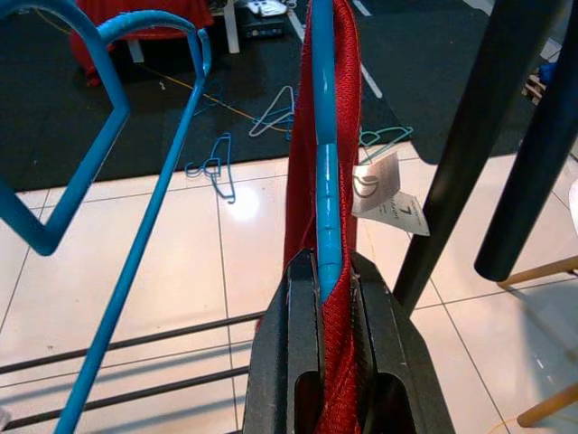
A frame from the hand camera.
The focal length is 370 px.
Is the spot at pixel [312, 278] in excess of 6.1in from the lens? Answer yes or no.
No
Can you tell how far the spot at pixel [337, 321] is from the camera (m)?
0.077m
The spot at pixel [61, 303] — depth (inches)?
34.9in
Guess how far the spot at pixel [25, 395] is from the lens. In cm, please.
76.0cm
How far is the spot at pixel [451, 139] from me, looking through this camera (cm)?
20.8cm
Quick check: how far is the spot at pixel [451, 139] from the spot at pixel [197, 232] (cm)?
89.6cm
